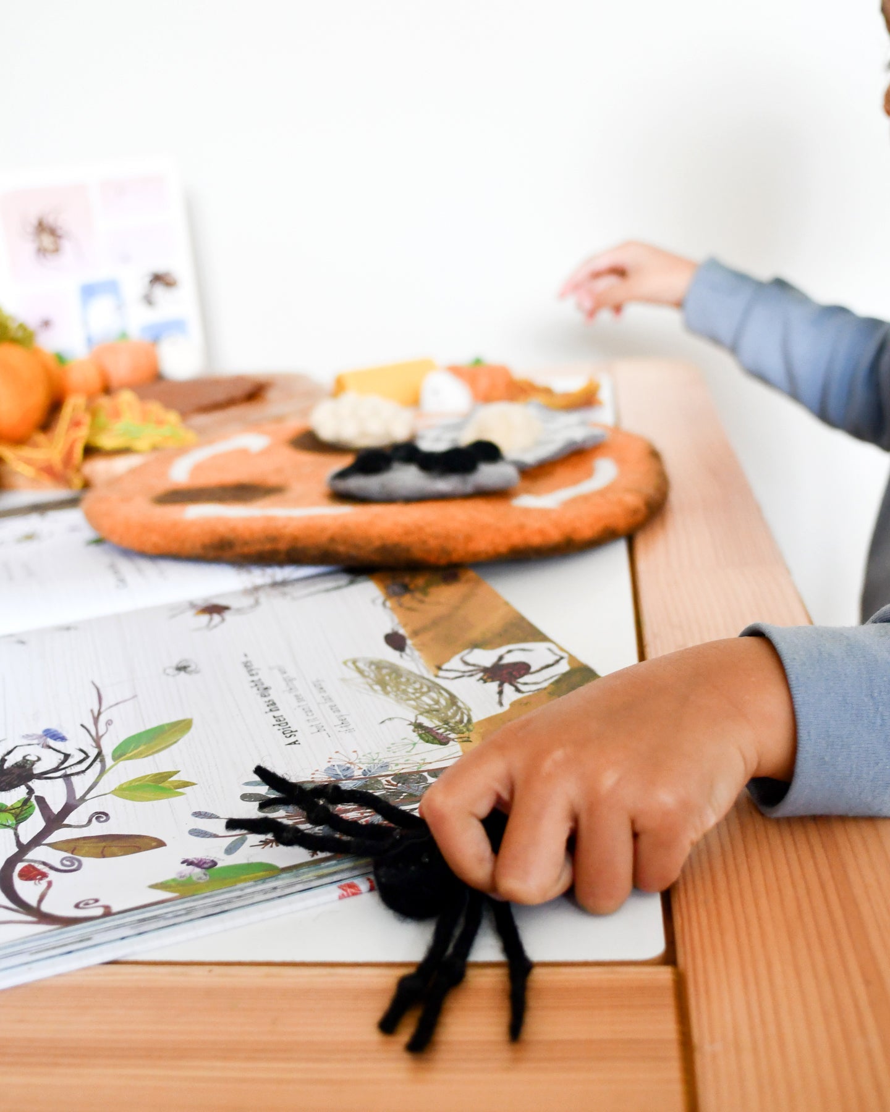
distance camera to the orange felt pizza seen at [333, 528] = 0.56 meters
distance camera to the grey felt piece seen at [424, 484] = 0.58 meters
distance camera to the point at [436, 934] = 0.37 meters
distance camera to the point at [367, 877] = 0.39 meters
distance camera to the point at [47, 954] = 0.37 meters
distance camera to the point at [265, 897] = 0.38 meters
